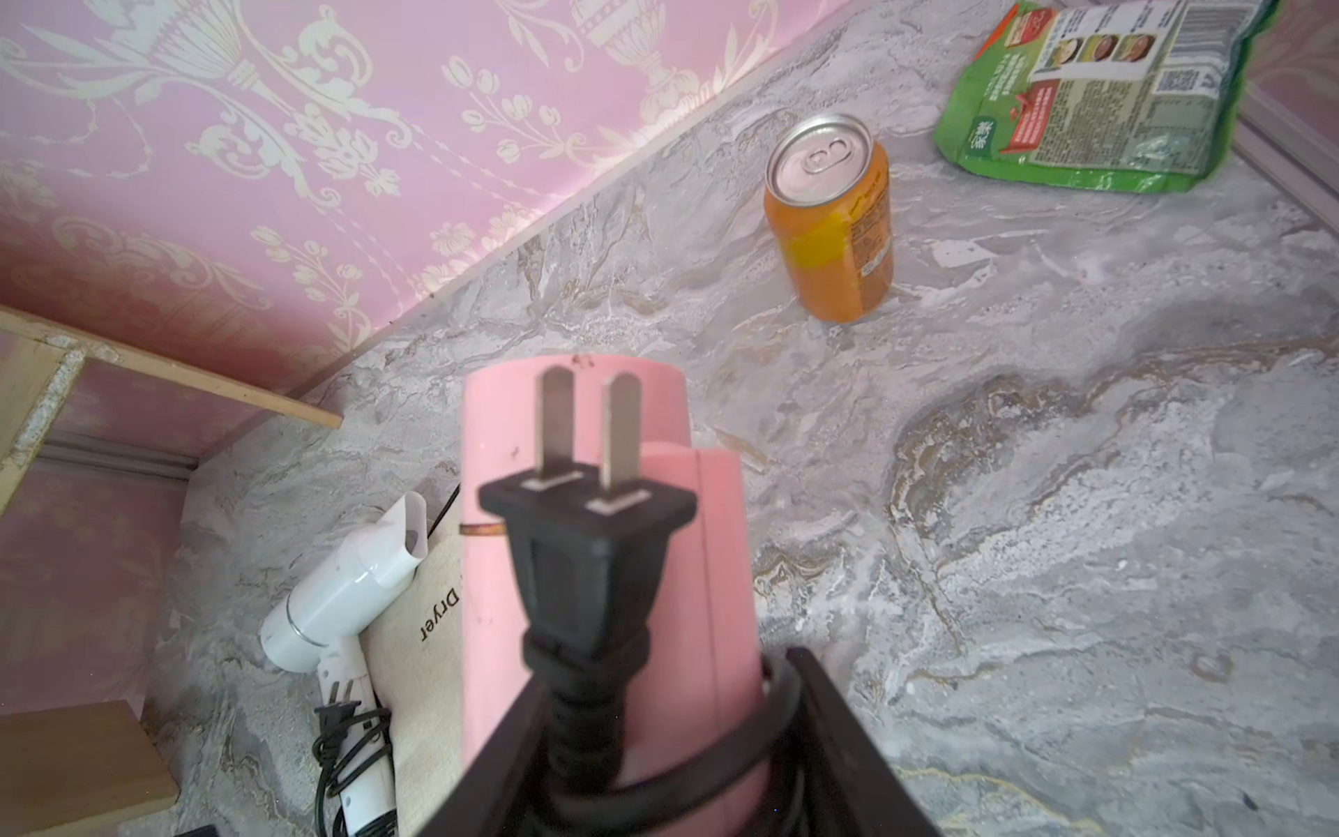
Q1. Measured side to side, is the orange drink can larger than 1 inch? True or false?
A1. True.

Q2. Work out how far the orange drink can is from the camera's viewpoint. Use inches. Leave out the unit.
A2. 9.4

